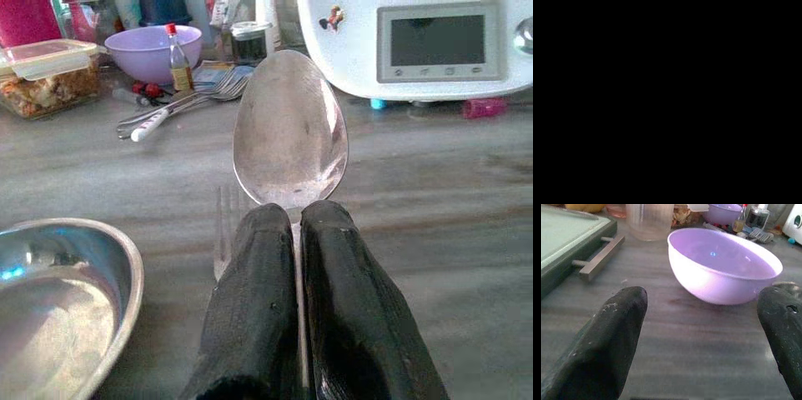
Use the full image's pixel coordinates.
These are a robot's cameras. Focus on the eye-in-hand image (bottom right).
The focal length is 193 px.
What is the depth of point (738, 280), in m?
0.18
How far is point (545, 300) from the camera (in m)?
0.19
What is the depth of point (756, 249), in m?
0.27
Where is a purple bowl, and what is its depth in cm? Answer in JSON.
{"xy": [721, 264], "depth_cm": 28.0}
